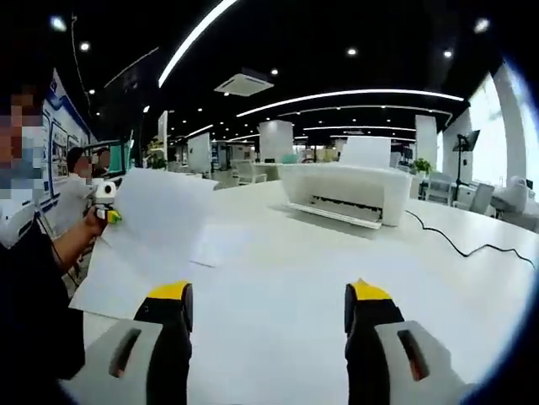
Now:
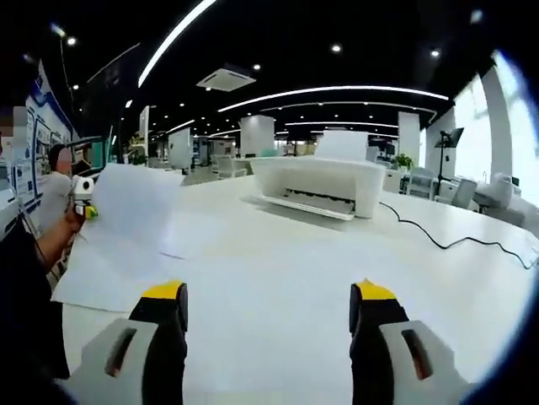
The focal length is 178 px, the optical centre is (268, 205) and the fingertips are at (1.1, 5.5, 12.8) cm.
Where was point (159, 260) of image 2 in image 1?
[187, 267]
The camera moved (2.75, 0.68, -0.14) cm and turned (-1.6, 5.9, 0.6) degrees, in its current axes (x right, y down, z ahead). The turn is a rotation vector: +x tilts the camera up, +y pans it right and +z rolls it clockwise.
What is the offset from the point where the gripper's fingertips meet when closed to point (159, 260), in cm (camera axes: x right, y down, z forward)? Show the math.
Match in image 1: (187, 267)
Lens distortion: too large to triangulate
Depth by eye ≈ 24.9 cm
Right of the camera ≈ -18.4 cm
Down from the camera ≈ 9.3 cm
From the fingertips = (right, down, depth) - fingertips = (-18.4, 9.3, 24.9) - (1.1, 5.5, 12.8) = (-19.5, 3.8, 12.1) cm
Is that point where the fingertips would close? no
